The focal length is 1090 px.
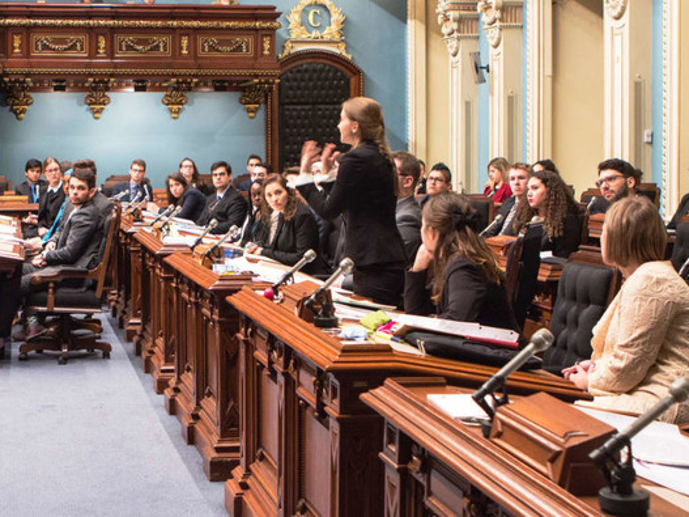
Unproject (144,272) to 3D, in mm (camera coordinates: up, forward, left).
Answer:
(-98, 7417, 1364)

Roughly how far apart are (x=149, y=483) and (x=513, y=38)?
951 cm

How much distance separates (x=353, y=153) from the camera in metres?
4.15

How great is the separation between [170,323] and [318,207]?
2138 mm

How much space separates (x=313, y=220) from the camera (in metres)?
6.56

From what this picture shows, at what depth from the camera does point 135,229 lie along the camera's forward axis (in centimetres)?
803

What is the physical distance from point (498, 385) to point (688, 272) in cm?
368

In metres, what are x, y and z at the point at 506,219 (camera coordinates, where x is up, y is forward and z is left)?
(0.27, 7.59, -1.12)

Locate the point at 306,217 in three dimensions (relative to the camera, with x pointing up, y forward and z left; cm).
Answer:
(24, 654, 23)

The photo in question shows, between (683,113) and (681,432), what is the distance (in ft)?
23.6

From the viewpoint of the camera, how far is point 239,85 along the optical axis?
50.5 ft

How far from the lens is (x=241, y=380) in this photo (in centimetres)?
393

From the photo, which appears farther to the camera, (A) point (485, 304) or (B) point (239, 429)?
(B) point (239, 429)

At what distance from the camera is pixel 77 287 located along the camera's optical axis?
721 centimetres

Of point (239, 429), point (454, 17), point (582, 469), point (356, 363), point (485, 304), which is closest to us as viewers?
point (582, 469)

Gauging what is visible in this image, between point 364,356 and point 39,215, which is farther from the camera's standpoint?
point 39,215

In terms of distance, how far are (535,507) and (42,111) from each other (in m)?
14.5

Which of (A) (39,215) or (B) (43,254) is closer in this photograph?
(B) (43,254)

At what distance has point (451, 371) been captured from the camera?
2395 mm

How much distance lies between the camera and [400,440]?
2.21 meters

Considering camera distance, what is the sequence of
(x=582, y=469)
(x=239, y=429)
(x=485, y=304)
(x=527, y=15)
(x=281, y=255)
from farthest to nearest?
(x=527, y=15), (x=281, y=255), (x=239, y=429), (x=485, y=304), (x=582, y=469)

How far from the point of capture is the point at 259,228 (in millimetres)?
7229

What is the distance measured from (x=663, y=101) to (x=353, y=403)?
7.41 metres
